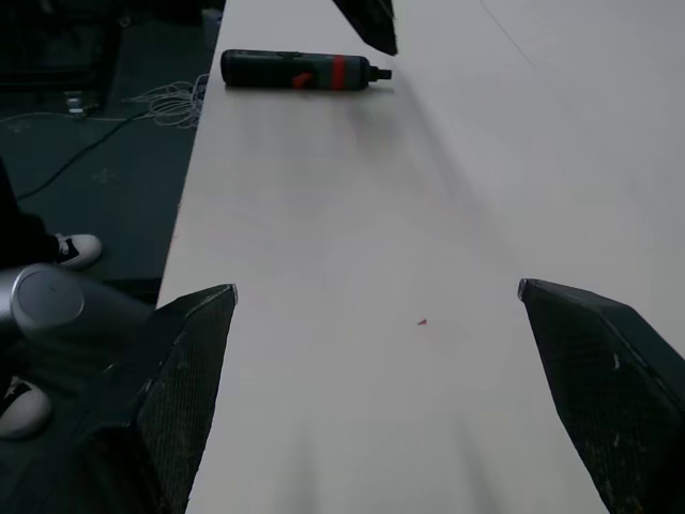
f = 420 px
Question: Looking at this picture, how long is the screwdriver located at <305, 70>? I need it in millimetres. Roughly is fine. Reply in plain English.
Answer: About 169 millimetres.

Question: I'm wondering whether the screwdriver located at <305, 70> is less wide than 70 millimetres.
Answer: yes

